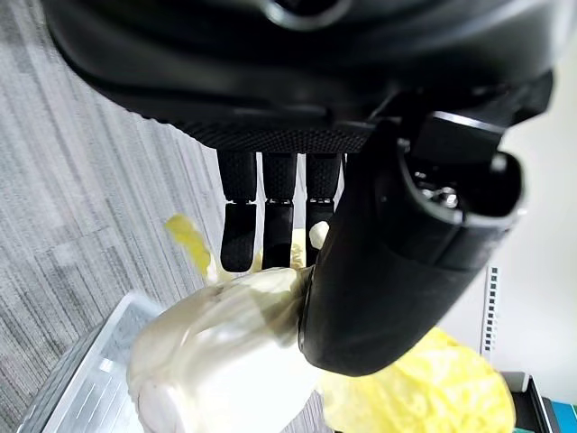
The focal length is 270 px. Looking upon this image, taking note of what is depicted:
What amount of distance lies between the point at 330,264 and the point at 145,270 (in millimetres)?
949

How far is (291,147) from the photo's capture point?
93 mm

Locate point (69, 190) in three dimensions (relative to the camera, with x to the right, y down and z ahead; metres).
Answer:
(-0.593, -0.095, 0.690)

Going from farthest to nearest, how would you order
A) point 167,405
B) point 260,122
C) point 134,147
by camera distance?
point 134,147
point 167,405
point 260,122

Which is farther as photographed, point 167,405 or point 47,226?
point 47,226

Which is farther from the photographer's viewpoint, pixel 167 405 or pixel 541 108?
pixel 167 405

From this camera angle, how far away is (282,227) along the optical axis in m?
0.155

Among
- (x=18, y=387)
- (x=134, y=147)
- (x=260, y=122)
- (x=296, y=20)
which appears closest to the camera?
(x=296, y=20)

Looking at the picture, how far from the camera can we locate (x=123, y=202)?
80.7 centimetres

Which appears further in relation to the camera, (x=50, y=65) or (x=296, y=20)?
(x=50, y=65)

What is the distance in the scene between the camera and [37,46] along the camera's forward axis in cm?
63.0

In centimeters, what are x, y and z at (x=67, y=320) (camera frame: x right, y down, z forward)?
(-58.3, 22.6, 67.0)

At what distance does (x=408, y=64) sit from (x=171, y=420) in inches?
4.85

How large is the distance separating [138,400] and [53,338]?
78.3 cm

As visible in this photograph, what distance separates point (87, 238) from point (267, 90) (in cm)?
87.8

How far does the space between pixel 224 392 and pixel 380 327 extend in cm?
6.5

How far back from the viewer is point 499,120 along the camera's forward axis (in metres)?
0.049

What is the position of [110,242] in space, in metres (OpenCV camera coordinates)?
(-0.545, 0.039, 0.770)

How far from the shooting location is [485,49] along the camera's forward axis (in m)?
0.039

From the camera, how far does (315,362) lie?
0.295 feet

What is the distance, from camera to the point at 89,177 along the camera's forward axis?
28.71 inches

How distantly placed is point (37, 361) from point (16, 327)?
92mm

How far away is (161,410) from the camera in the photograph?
97 millimetres
